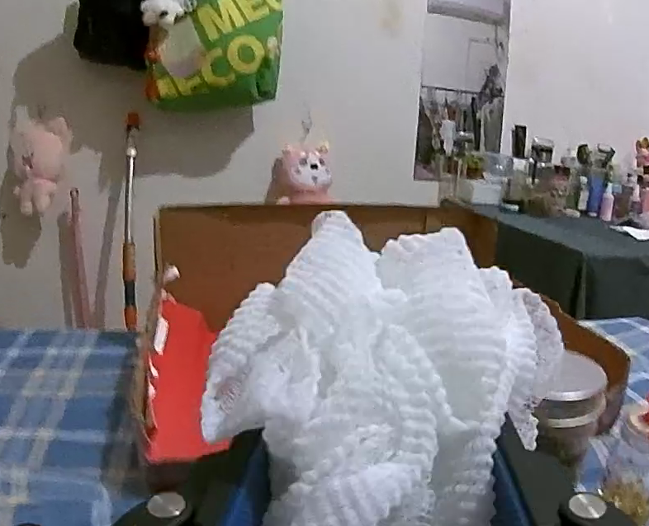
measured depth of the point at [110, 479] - 29 centimeters
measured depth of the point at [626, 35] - 152 centimeters
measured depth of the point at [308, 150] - 137 centimeters
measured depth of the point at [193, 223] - 50 centimeters
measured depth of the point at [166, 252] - 49 centimeters
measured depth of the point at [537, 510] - 7 centimeters
